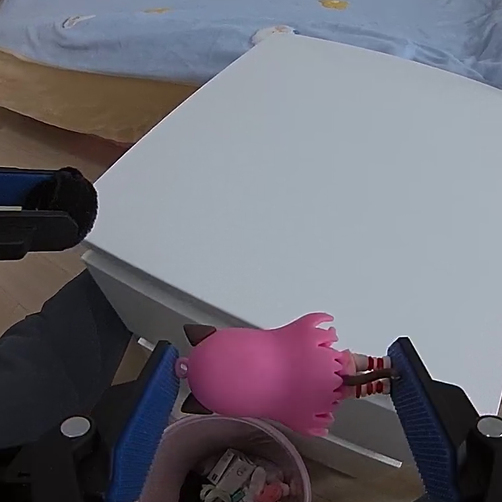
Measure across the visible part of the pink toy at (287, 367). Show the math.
Real size: about 5.8 cm
Endpoints: (193, 345), (388, 391)
Size in pixels = sqrt((388 - 193)^2 + (391 - 345)^2) = 200 px
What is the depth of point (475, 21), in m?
0.725
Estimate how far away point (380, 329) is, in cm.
23.9
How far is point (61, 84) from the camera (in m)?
0.833
